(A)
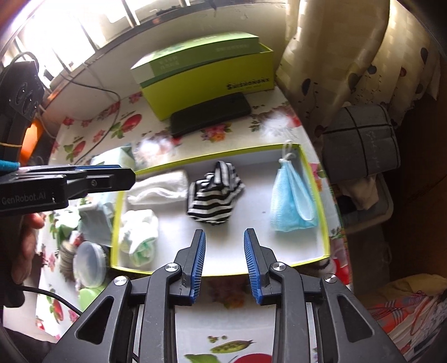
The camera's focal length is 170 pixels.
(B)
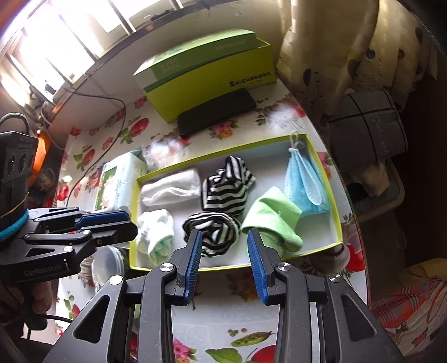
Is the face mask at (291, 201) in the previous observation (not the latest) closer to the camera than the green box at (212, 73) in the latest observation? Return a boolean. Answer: True
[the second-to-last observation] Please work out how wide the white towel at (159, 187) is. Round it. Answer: Approx. 4 centimetres.
